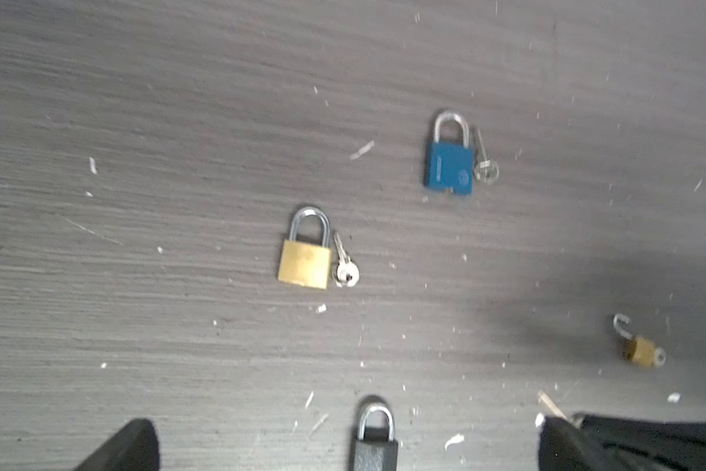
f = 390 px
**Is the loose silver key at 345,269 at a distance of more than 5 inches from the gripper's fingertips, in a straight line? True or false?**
true

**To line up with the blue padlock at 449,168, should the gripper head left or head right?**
right

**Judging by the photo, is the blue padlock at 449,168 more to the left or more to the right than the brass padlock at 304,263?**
right

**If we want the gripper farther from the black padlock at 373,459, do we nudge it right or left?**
left

